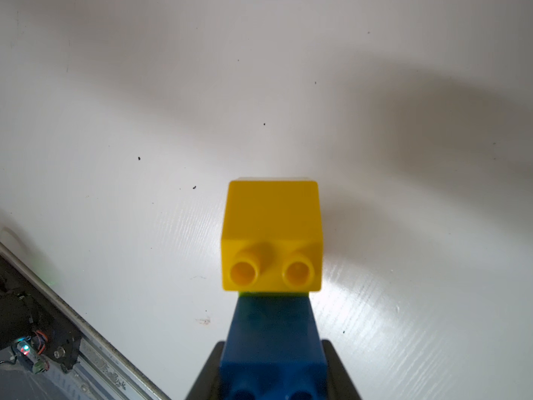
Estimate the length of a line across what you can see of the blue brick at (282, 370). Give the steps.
Actual size ≈ 3.0 cm
Edge pixels: (220, 370), (326, 370)
Size in the image = 326 - 220 = 106 px
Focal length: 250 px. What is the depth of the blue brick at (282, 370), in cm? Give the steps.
Depth = focal length · actual size / size in the image = 250 · 3.0 / 106 = 7.1 cm
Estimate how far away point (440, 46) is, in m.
0.150
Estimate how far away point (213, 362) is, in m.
0.081
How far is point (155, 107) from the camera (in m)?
0.226
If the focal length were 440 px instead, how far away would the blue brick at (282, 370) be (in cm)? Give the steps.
Depth = focal length · actual size / size in the image = 440 · 3.0 / 106 = 12.5 cm
